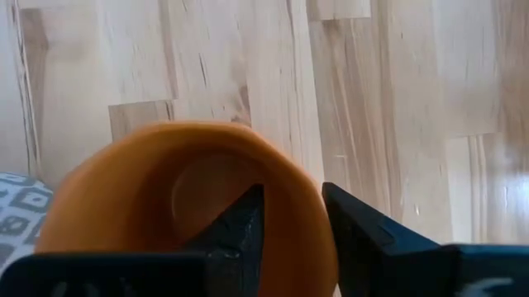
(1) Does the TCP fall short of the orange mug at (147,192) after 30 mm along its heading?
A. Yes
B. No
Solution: B
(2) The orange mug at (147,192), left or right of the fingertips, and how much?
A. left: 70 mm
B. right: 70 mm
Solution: A
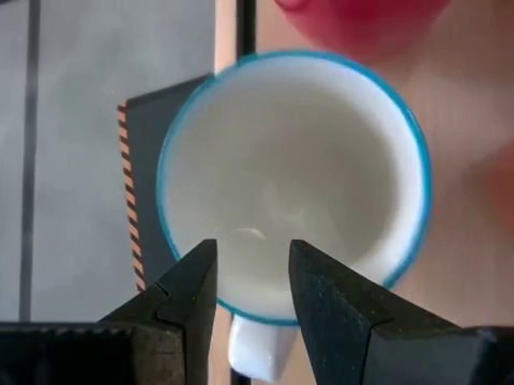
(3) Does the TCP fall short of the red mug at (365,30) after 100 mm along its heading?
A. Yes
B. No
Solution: B
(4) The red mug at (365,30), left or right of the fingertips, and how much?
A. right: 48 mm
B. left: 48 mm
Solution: A
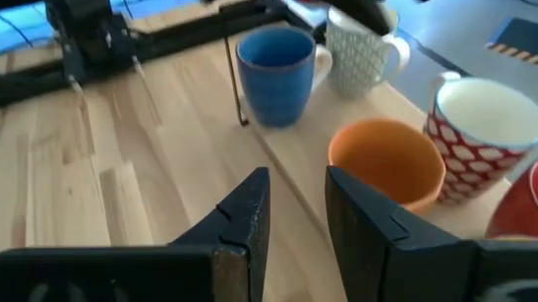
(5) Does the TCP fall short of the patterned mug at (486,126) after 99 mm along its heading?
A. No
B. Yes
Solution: B
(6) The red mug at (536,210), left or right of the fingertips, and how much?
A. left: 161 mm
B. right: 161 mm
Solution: B
